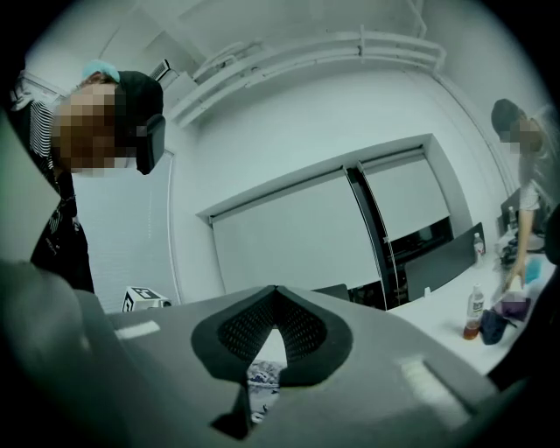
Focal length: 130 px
point-to-point distance the point at <223, 122>–the point at <174, 270> (cm): 152.5
point-to-point distance the point at <177, 293>–the point at <157, 260> (cm): 27.7
depth reading for the point at <293, 234> (cm): 95.5
camera depth of the point at <297, 189> (cm): 98.9
